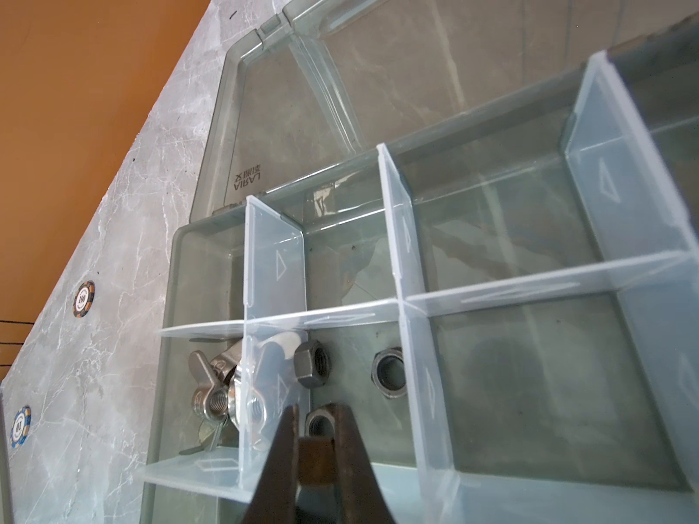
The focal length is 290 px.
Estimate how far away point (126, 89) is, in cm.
40.9
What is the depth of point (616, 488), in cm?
10.4
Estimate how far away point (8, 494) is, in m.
0.342
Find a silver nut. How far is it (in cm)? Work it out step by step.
Pixel: (310, 353)
Opposite edges: (294, 368), (329, 360)
Span in pixels = √((329 − 294)² + (368 − 360)²) = 36 px
Real span ≈ 2.1 cm
Depth = focal length × real span / span in pixels = 290 × 2.1 / 36 = 16.9 cm
